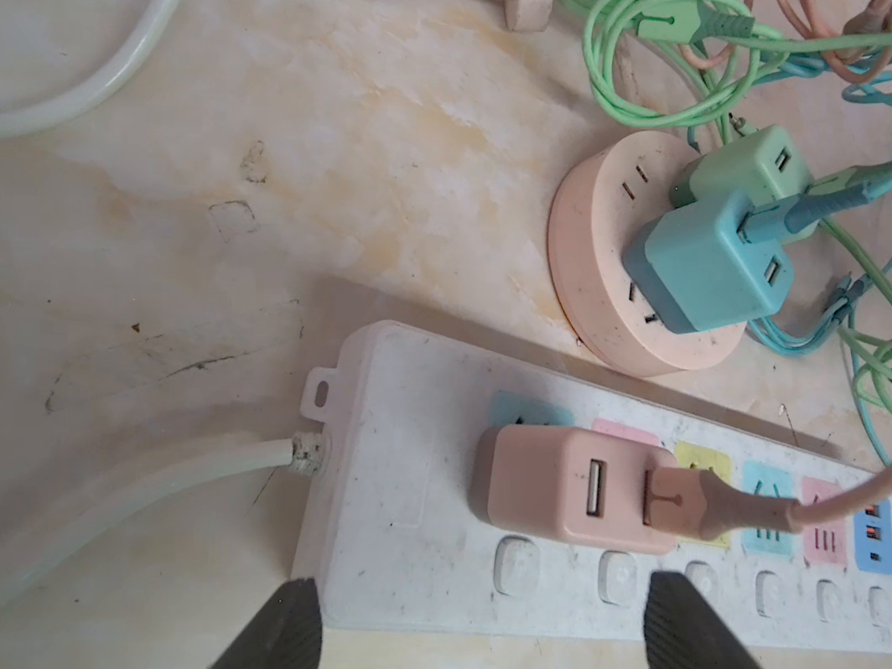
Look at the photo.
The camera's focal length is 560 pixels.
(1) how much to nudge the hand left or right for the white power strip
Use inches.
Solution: 0.7 inches to the left.
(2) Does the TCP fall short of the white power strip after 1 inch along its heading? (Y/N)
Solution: Y.
